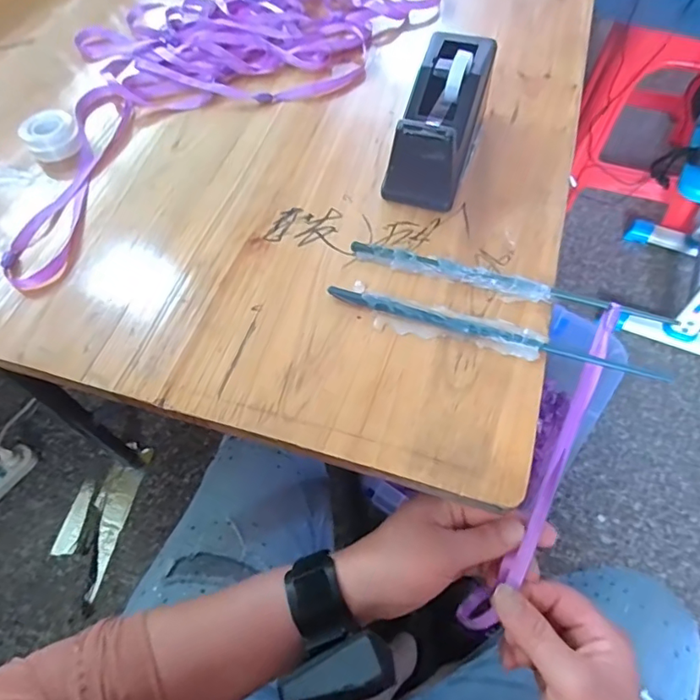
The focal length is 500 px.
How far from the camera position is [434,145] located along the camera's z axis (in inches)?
14.75

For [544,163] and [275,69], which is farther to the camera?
[275,69]

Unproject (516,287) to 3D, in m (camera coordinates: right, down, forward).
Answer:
(0.122, -0.046, 0.370)

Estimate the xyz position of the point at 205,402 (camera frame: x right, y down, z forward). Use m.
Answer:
(-0.096, 0.035, 0.334)

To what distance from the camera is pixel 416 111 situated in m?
0.41

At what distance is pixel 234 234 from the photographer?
0.41 meters

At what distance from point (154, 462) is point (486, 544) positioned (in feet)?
3.00

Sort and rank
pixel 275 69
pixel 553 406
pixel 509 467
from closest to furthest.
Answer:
pixel 509 467 → pixel 275 69 → pixel 553 406

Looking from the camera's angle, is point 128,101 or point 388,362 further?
point 128,101

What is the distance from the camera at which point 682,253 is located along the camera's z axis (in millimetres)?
1275

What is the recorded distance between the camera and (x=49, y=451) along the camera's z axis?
1.09 m

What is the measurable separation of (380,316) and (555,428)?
2.251 ft

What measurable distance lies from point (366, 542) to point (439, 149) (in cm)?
29.0

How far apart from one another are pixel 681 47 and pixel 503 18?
26.21 inches

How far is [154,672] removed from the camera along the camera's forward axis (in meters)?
0.32

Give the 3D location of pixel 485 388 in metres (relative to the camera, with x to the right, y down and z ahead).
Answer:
(0.090, 0.025, 0.334)

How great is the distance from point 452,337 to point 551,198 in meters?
0.17

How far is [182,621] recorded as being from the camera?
333 millimetres

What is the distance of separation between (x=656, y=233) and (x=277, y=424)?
1.33 m

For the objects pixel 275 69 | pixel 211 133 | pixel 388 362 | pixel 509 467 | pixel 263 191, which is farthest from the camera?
pixel 275 69

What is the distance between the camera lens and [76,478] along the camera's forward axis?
1061 millimetres

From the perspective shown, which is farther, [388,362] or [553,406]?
[553,406]

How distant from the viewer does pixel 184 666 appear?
322 millimetres
